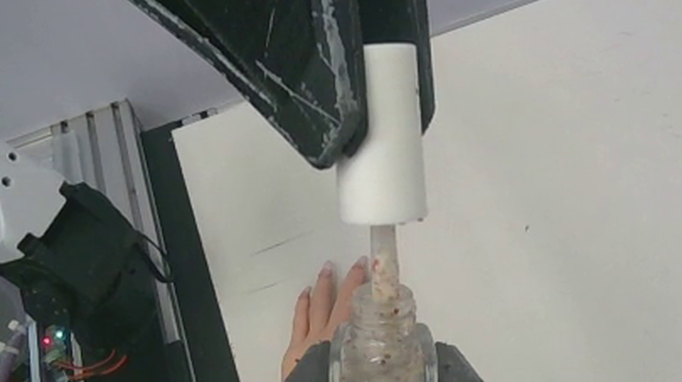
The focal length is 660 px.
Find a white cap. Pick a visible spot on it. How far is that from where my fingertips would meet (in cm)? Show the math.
Where the fingertips would meet: pixel (386, 362), depth ≈ 14.9 cm
White cap: pixel (386, 143), depth ≈ 11.1 cm
Ahead = object depth - fingertip depth = 11.1 - 14.9 = -3.8 cm
Right of the fingertips ≈ 0.0 cm
Down from the fingertips ≈ -4.1 cm
Total distance = √(ahead² + right² + down²) = √((-3.8)² + 0.0² + (-4.1)²) = 5.6 cm
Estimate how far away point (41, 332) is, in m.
0.579
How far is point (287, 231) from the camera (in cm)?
60.7
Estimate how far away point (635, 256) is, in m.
0.546
